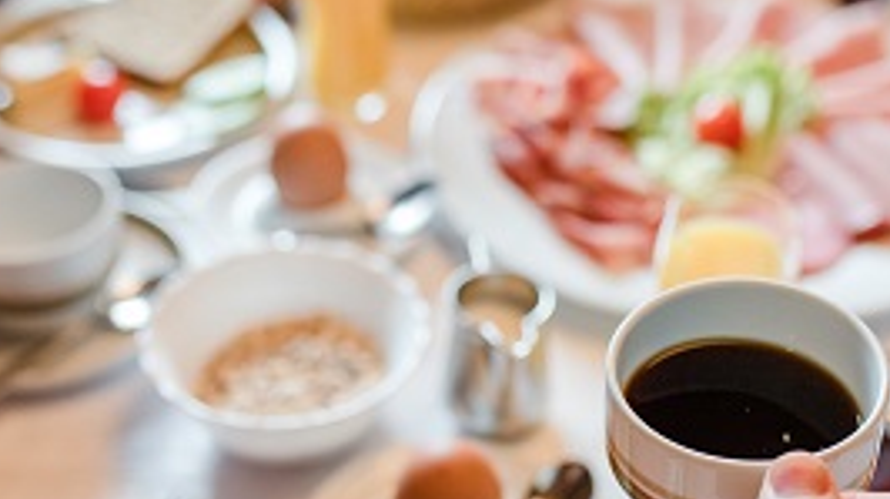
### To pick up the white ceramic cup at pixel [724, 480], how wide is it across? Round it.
9 centimetres

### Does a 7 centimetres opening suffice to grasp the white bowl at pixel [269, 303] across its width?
nope

